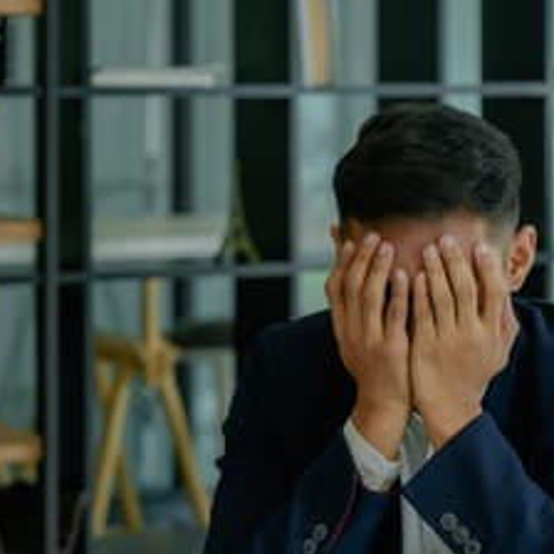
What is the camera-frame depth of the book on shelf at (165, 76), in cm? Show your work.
Opposite edges: (89, 80), (224, 75)
Actual size across the line of sight ~ 24.4 cm
Size in pixels = sqrt((224 - 89)**2 + (80 - 75)**2) = 135 px
Focal length ~ 3500 px
Distance from the camera = focal length * actual size / size in pixels = 3500 * 24.4 / 135 = 632.6 cm
